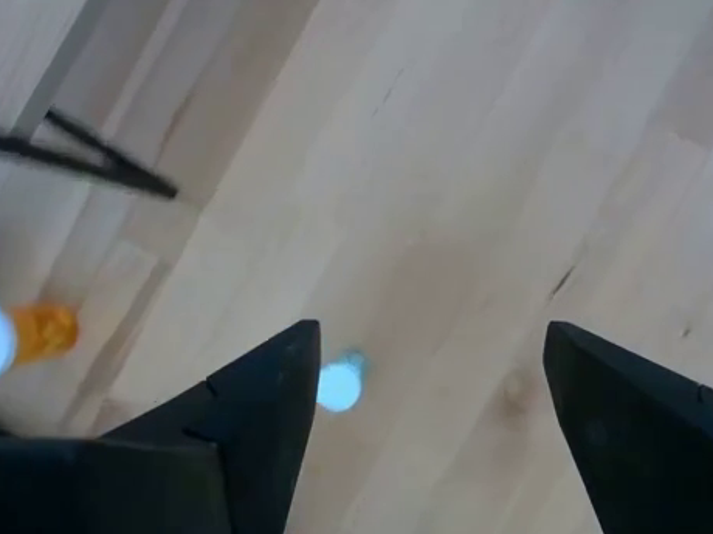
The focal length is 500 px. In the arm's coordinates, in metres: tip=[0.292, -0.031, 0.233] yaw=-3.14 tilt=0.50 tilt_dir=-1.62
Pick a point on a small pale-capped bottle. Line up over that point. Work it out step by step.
Small pale-capped bottle: at (338, 386)
Spot straight below the gripper: (390, 343)
Error right in the picture ~ -0.032 m
Error up in the picture ~ -0.023 m
Picture right, in the arm's axes = (cos(yaw), sin(yaw)) = (cos(-3.14), sin(-3.14)) = (-1.000, -0.002)
Picture up, in the arm's axes = (-sin(yaw), cos(yaw)) = (0.002, -1.000)
Move = error right * picture right + error up * picture up = -0.032 * (-1.000, -0.002) + (-0.023) * (0.002, -1.000) = (0.032, 0.023) m
Target = tip + move = (0.292, -0.031) + (0.032, 0.023) = (0.324, -0.008) m
Length of the move = sqrt(0.032**2 + 0.023**2) = 0.039 m
Already lined up (within 0.02 m)? 0.039 >= 0.02, so no
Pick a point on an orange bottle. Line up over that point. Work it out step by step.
Orange bottle: at (10, 336)
Spot straight below the gripper: (390, 343)
Error right in the picture ~ -0.229 m
Error up in the picture ~ 0.005 m
Picture right, in the arm's axes = (cos(yaw), sin(yaw)) = (cos(-3.14), sin(-3.14)) = (-1.000, -0.002)
Picture up, in the arm's axes = (-sin(yaw), cos(yaw)) = (0.002, -1.000)
Move = error right * picture right + error up * picture up = -0.229 * (-1.000, -0.002) + 0.005 * (0.002, -1.000) = (0.229, -0.005) m
Target = tip + move = (0.292, -0.031) + (0.229, -0.005) = (0.521, -0.036) m
Length of the move = sqrt(0.229**2 + (-0.005)**2) = 0.229 m
Already lined up (within 0.02 m)? 0.229 >= 0.02, so no
